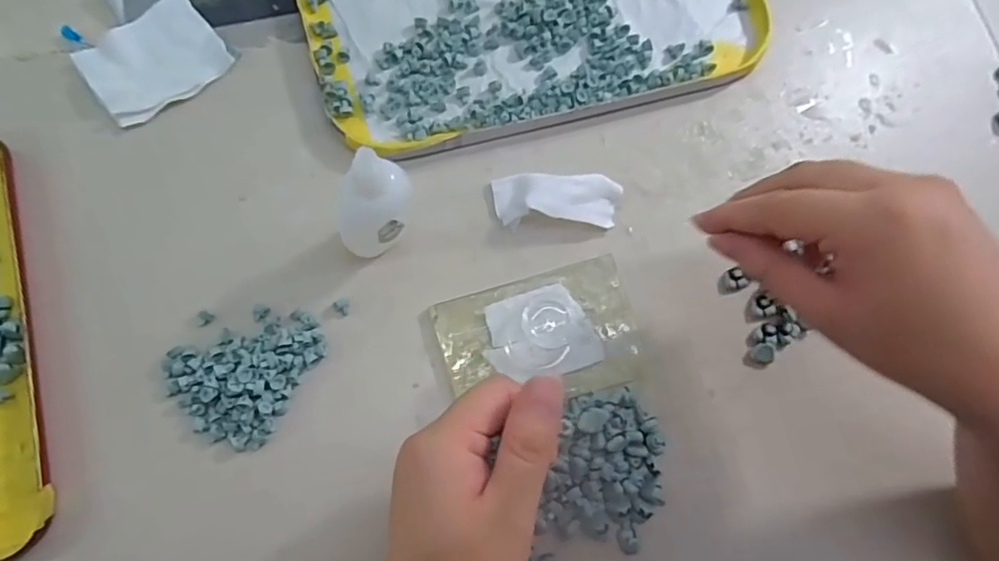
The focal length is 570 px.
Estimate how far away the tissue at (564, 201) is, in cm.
32.0
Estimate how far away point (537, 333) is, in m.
0.272
